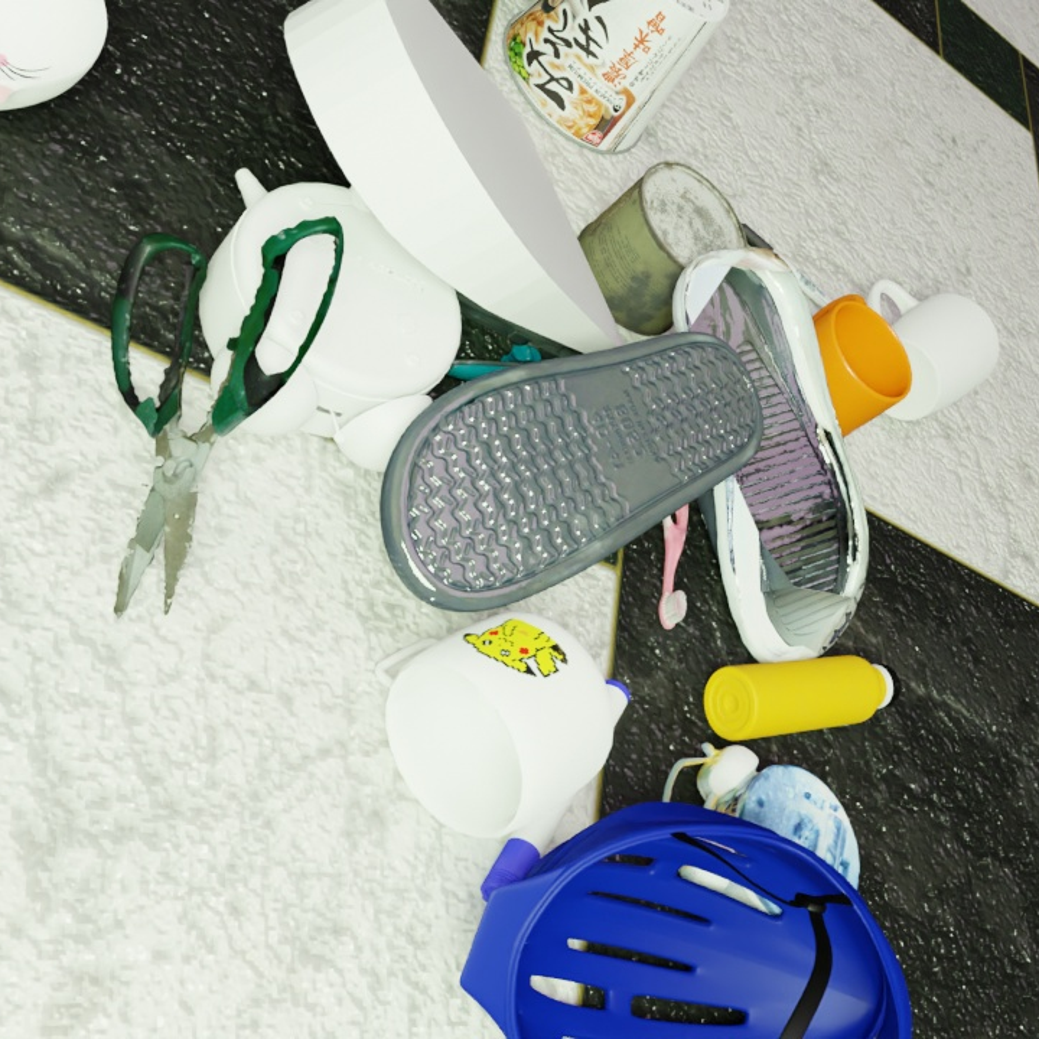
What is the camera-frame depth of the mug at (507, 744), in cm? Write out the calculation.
Edge pixels: (385, 700), (629, 700)
Actual size across the line of sight ≈ 11.6 cm
Size in pixels = 629 - 385 = 244 px
Focal length ≈ 1320 px
Distance = focal length · actual size / size in pixels = 1320 · 11.6 / 244 = 62.8 cm
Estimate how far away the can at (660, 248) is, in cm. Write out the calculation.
Edge pixels: (609, 308), (727, 199)
Actual size across the line of sight ≈ 10.6 cm
Size in pixels = √((727 - 609)² + (308 - 199)²) = 161 px
Distance = focal length · actual size / size in pixels = 1320 · 10.6 / 161 = 86.9 cm
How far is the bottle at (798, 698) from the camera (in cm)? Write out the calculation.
Edge pixels: (703, 707), (895, 687)
Actual size across the line of sight ≈ 11.8 cm
Size in pixels = √((895 - 703)² + (707 - 687)²) = 193 px
Distance = focal length · actual size / size in pixels = 1320 · 11.8 / 193 = 80.7 cm
